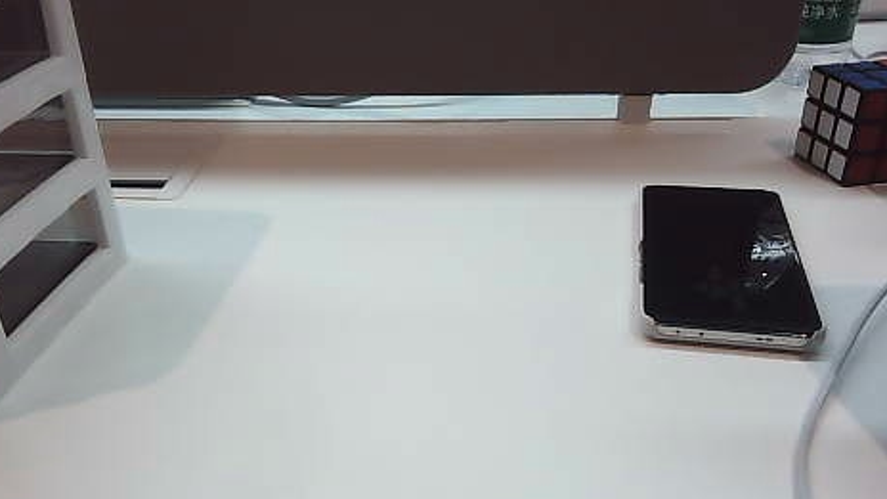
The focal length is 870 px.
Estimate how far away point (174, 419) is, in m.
0.362
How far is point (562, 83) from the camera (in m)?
0.623
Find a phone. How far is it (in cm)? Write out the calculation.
Pixel: (721, 272)
Opposite edges: (642, 264), (804, 271)
Apparent size = sqrt((804 - 642)^2 + (271 - 264)^2) = 162 px
Actual size: about 7.6 cm
Distance from the camera = focal length * actual size / apparent size = 870 * 7.6 / 162 = 40.8 cm
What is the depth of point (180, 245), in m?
0.499
